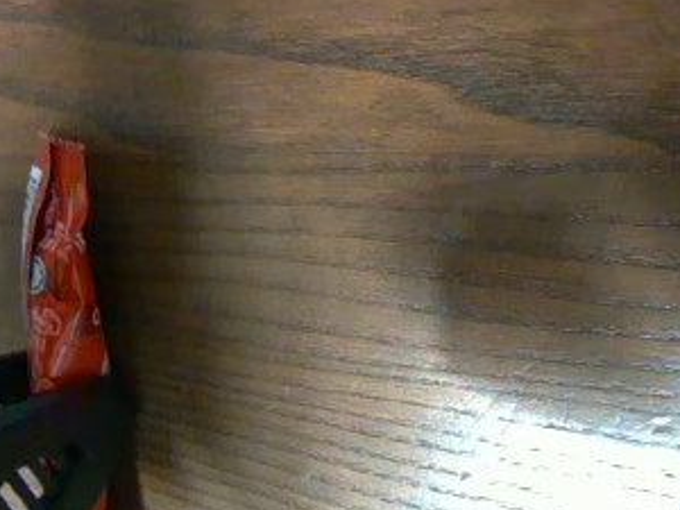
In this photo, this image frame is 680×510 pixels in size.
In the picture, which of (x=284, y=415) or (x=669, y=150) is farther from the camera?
(x=284, y=415)

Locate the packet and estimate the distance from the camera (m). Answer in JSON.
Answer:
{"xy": [66, 291], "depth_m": 0.157}

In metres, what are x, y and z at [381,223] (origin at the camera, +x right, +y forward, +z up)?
(0.008, 0.126, 0.005)

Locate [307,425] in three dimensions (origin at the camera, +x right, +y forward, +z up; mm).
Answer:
(-6, 143, -33)

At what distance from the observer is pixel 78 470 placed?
0.159 metres

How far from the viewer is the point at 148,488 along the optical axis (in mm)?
175

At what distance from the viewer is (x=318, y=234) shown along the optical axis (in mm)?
135

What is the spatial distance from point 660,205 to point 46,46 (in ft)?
0.449

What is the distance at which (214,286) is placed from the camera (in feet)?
0.501

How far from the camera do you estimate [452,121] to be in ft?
0.380

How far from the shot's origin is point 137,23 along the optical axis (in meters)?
0.155

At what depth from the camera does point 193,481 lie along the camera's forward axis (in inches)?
6.49

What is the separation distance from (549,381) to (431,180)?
1.47 inches

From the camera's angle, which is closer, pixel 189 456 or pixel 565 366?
pixel 565 366

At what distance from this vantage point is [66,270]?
0.157 meters

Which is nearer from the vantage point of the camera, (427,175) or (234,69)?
(427,175)

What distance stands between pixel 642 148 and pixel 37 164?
0.122 m

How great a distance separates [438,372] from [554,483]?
0.086 ft
